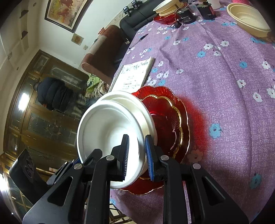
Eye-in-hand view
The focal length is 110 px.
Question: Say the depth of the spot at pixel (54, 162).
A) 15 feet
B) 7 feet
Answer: B

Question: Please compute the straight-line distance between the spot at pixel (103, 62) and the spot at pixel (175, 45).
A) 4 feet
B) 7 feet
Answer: A

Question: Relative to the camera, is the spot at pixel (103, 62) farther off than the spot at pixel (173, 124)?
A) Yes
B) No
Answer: A

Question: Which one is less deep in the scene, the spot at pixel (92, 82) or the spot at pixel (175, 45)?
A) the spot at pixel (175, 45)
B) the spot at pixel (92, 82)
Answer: A

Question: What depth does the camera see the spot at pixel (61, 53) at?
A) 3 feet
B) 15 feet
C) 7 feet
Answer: C

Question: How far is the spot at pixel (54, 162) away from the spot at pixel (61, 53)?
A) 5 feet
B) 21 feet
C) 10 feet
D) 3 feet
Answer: C

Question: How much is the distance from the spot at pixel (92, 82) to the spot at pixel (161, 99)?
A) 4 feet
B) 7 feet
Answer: B

